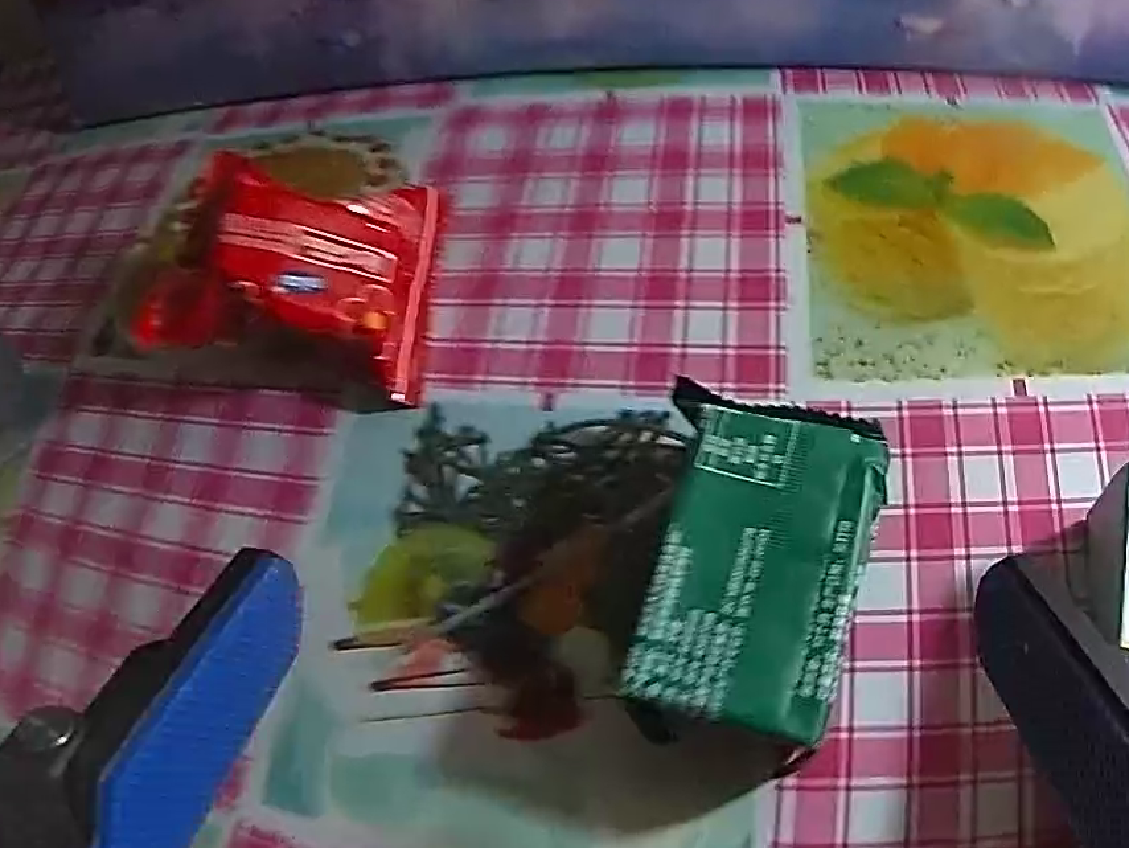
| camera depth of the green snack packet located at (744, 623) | 14.6 centimetres |
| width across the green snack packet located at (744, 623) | 4.0 centimetres |
